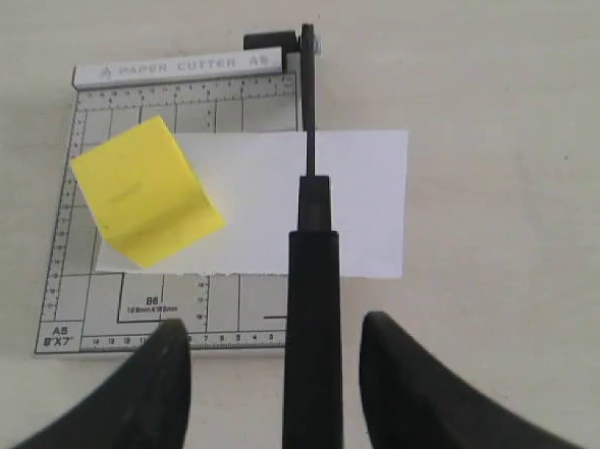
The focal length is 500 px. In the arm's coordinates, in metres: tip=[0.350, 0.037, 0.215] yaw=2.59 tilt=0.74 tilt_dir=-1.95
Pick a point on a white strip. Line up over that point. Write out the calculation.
White strip: at (252, 62)
Going straight down, the gripper lands at: (316, 390)
Gap right in the image ≈ -0.044 m
Gap up in the image ≈ 0.245 m
Image right, in the arm's axes = (cos(yaw), sin(yaw)) = (cos(2.59), sin(2.59)) = (-0.852, 0.524)
Image up, in the arm's axes = (-sin(yaw), cos(yaw)) = (-0.524, -0.852)
Move = gap right × image right + gap up × image up = -0.044 × (-0.852, 0.524) + 0.245 × (-0.524, -0.852) = (-0.091, -0.232) m
Target = tip + move = (0.350, 0.037) + (-0.091, -0.232) = (0.259, -0.195) m
Distance to move = √((-0.091)² + (-0.232)²) = 0.249 m
Lined up before moving (within 0.02 m)? 0.249 ≥ 0.02, so no
